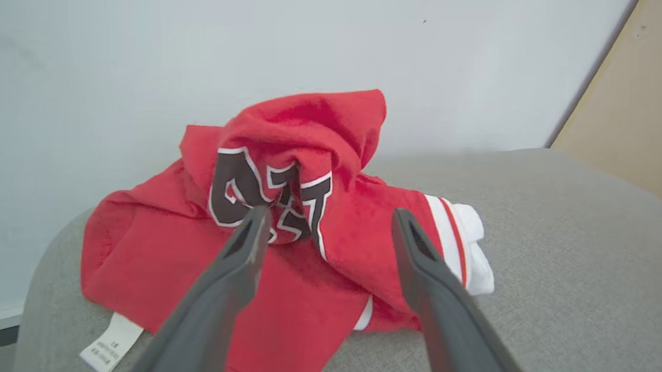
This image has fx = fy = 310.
distance camera the point at 470,45
[metres] Format: JSON Answer: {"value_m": 0.580}
Depth of the point at 559,112 from the viewer, in metres? Format: JSON Answer: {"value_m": 0.878}
What's the z-distance of the point at 564,198 from the camera, in metres? Format: JSON Answer: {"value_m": 0.409}
Depth reading at the point at 329,50, in metres? Format: JSON Answer: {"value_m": 0.454}
Looking at this photo, what's the depth of the point at 548,98, in metres? Format: JSON Answer: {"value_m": 0.810}
Determine whether the point at 350,136 is located at a distance greater than 0.08 metres from the camera. Format: JSON Answer: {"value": true}
